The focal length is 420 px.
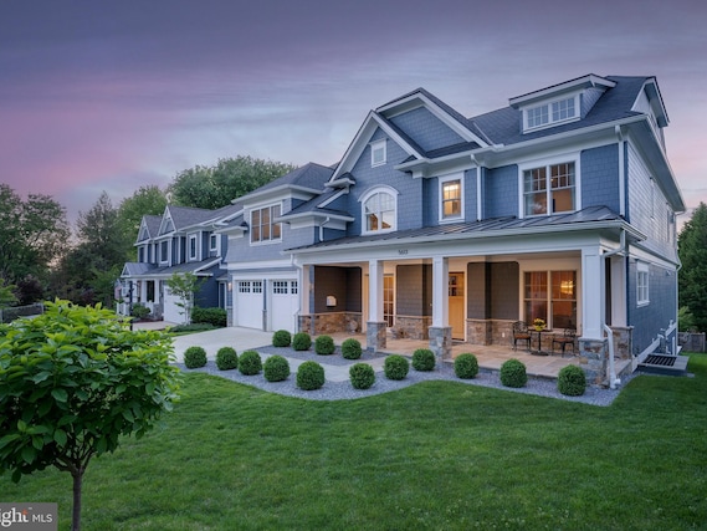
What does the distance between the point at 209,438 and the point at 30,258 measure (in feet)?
138

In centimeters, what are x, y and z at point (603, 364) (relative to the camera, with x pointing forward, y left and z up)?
(849, -522, -207)

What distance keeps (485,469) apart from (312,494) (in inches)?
75.7

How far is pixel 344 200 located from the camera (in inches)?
643

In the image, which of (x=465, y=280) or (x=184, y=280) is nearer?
(x=465, y=280)

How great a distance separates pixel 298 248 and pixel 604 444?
458 inches

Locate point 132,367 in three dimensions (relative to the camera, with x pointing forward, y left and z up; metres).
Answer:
(2.95, 1.53, -0.71)

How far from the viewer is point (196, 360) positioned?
11547 mm

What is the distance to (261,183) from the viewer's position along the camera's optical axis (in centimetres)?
4033

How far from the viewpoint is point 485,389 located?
8318 millimetres

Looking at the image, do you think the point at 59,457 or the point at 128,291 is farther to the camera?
the point at 128,291

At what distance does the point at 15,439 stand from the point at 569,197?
11.9 metres

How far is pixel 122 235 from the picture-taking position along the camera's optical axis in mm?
38677

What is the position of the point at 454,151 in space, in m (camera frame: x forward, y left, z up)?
(12.95, -3.17, 3.59)

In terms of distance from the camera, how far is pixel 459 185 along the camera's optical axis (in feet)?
42.8

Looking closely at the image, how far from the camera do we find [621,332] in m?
10.2

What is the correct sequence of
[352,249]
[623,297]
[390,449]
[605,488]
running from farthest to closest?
[352,249], [623,297], [390,449], [605,488]

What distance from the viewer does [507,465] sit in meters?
4.67

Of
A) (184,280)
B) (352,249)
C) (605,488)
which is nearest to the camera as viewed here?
(605,488)

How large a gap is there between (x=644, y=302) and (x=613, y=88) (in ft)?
21.0

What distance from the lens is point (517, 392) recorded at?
8.13m

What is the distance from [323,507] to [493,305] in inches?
412

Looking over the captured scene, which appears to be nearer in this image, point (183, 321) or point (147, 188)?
point (183, 321)
